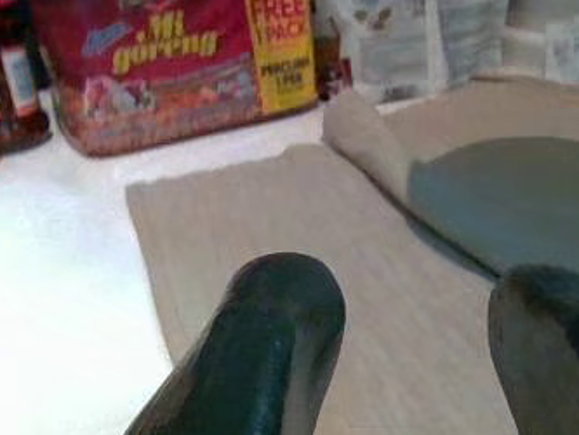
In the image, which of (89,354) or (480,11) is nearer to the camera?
(89,354)

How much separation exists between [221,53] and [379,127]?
13.4 cm

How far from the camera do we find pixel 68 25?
0.448 m

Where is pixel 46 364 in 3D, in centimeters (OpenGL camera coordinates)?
(-9.1, -5.5, -27.6)

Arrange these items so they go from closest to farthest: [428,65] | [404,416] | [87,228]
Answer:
[404,416] → [87,228] → [428,65]

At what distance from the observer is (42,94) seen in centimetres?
52.4

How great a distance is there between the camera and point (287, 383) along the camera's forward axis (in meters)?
0.070

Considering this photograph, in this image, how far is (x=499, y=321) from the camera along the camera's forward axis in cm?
10.6

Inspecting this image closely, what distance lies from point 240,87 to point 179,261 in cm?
19.7

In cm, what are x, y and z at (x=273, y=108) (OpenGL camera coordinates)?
(-1.0, 7.7, -51.0)

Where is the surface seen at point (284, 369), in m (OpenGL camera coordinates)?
(0.000, -0.015, -0.072)

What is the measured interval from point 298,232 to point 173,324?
0.084m

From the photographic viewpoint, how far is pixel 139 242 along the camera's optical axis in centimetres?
35.9

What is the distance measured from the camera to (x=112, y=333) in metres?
0.290

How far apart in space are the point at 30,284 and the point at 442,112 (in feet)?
0.936

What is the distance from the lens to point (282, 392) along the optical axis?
0.069m

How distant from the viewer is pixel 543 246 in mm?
300

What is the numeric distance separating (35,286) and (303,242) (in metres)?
0.123

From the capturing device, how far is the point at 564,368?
0.249 feet

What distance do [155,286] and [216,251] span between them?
0.035 meters

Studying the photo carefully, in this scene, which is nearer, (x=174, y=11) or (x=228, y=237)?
(x=228, y=237)

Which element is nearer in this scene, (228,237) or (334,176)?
(228,237)

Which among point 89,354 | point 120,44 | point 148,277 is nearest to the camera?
point 89,354
